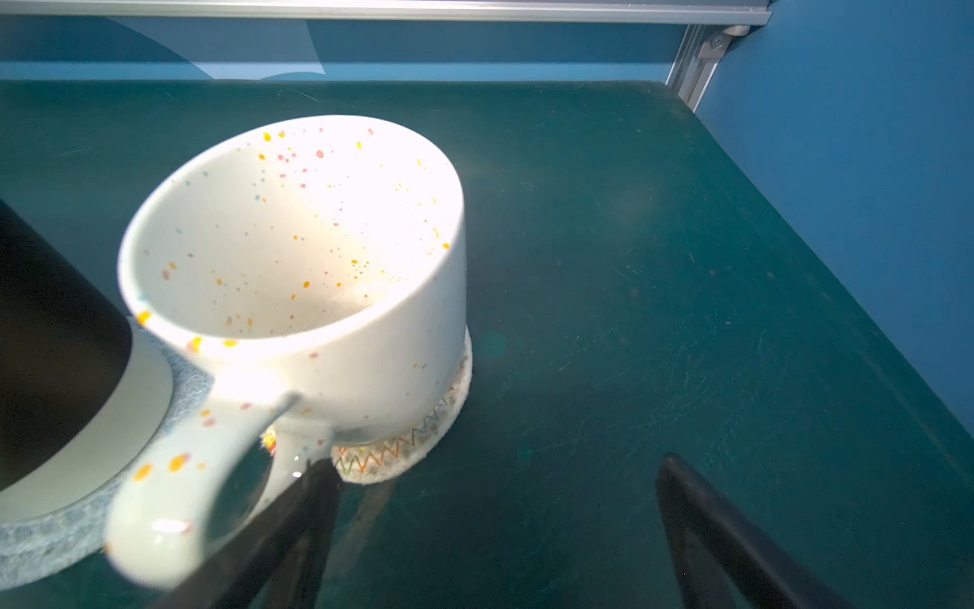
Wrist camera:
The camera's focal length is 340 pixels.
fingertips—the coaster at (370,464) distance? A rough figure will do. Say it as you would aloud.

three inches

